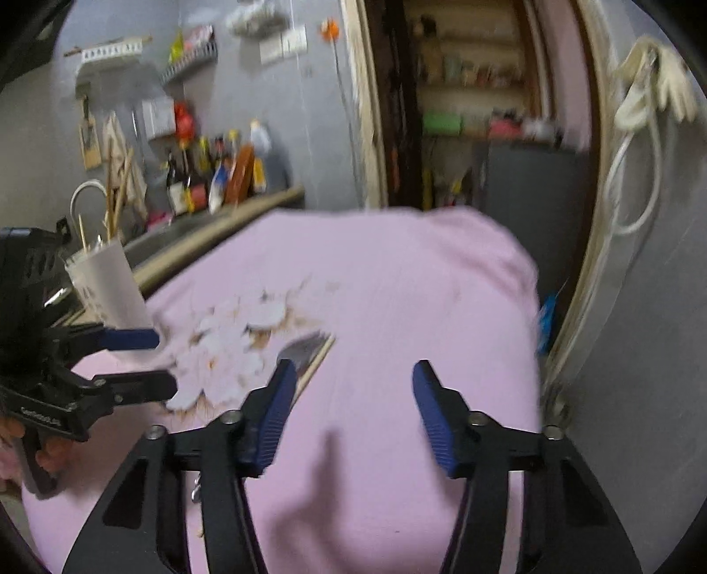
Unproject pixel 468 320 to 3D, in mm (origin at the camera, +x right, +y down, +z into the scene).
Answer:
(102, 23, 221)

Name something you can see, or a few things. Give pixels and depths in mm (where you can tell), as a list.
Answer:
- chopstick (318,358): 211 mm
- cloth (398,274): 303 mm
- holder (111,283)

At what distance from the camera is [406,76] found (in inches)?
45.86

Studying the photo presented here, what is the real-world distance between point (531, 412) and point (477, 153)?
1272 millimetres

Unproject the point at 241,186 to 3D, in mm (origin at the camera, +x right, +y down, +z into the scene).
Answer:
(-336, -336, 746)

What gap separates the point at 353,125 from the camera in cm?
65.9

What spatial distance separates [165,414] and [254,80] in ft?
3.130

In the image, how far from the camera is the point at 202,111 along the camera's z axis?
77.6 centimetres

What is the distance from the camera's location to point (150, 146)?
0.708 metres

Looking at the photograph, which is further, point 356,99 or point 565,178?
point 565,178

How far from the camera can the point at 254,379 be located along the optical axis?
0.668 feet

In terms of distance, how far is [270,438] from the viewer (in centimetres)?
7.8

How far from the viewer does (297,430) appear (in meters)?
0.160

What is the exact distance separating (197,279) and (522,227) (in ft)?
3.668

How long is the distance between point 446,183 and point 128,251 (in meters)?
1.954

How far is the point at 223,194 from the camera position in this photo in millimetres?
767

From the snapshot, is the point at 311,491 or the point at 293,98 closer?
the point at 311,491
